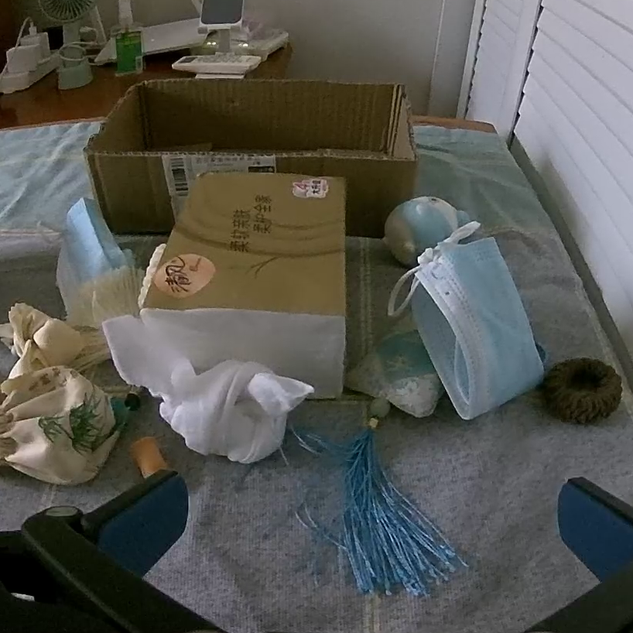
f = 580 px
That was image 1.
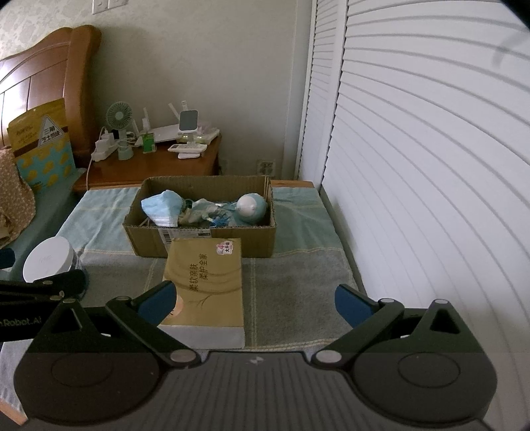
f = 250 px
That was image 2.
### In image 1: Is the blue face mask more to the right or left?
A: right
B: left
A

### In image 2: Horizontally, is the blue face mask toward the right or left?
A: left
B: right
A

